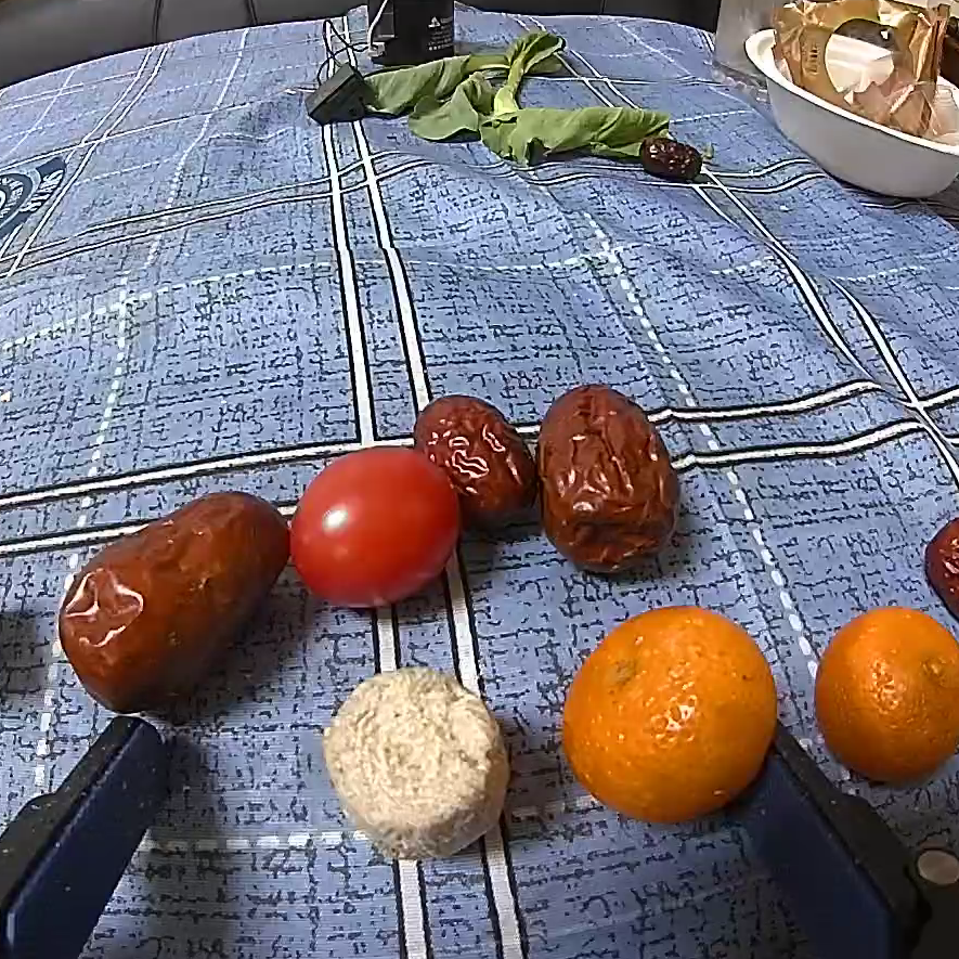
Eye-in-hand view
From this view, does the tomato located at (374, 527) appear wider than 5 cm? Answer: No
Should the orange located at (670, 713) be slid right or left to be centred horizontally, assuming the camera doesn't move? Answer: left
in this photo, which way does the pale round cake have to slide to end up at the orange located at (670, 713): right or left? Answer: right
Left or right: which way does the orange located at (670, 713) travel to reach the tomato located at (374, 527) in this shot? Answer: left
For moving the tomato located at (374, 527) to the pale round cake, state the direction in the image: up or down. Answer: down
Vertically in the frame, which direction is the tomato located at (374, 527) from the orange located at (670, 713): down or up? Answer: up
